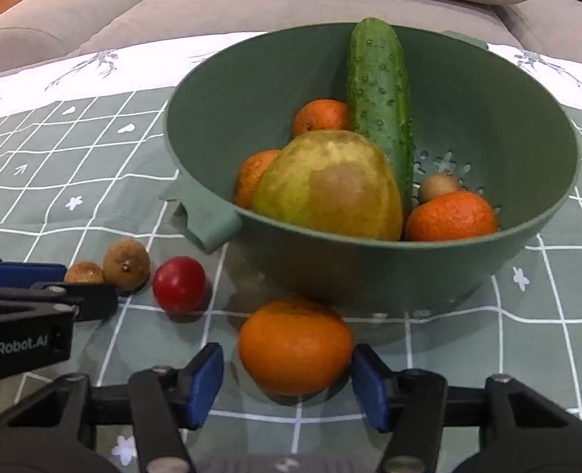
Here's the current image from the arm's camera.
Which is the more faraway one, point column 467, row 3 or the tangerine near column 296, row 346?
Point column 467, row 3 sits farther back.
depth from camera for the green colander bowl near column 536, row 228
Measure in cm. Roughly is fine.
Its depth is about 12 cm.
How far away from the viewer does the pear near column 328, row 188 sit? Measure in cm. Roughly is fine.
14 cm, roughly.
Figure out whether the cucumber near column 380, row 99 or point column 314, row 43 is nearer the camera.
The closer one is the cucumber near column 380, row 99.
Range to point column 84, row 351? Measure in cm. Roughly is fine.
Point column 84, row 351 sits about 18 cm away.
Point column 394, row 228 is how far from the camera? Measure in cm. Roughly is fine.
Point column 394, row 228 sits about 15 cm away.
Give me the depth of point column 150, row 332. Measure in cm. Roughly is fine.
About 19 cm from the camera.
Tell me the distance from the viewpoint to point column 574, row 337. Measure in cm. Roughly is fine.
The camera is 17 cm from point column 574, row 337.
